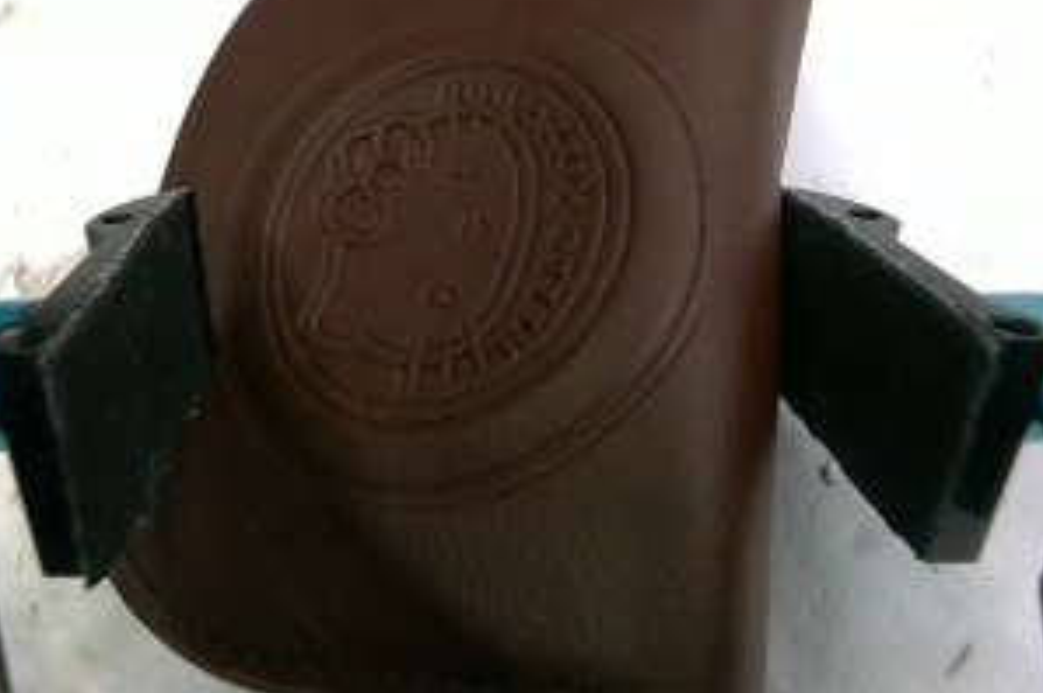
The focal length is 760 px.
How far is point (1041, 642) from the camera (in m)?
0.085
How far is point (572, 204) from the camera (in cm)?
8.5
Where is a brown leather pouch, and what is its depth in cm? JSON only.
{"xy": [460, 516], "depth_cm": 7.8}
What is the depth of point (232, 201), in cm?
10.4
